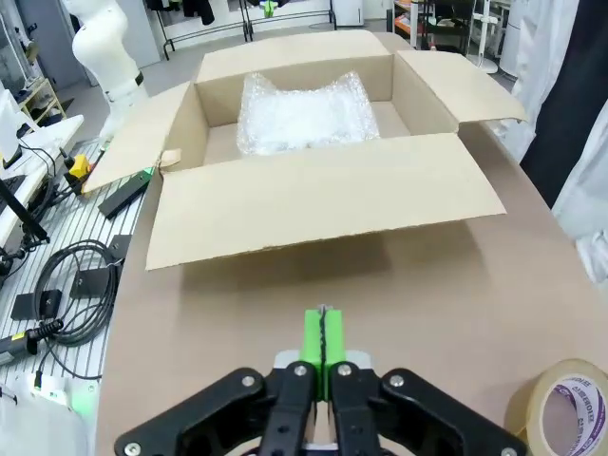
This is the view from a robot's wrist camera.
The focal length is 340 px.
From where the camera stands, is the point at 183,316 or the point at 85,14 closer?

the point at 183,316

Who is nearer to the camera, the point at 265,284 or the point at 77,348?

the point at 265,284

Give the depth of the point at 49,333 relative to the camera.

48.0 cm

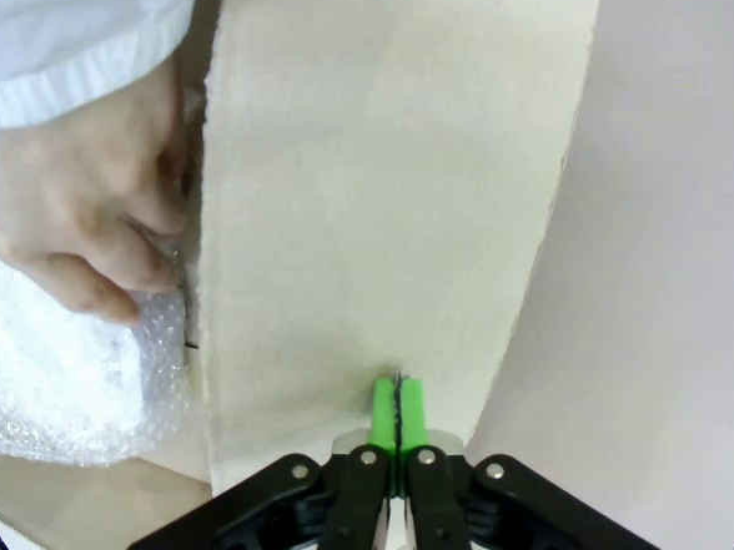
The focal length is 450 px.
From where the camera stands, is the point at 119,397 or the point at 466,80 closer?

the point at 466,80

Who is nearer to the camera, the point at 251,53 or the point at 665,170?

the point at 251,53

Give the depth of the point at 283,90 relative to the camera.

9.9 cm

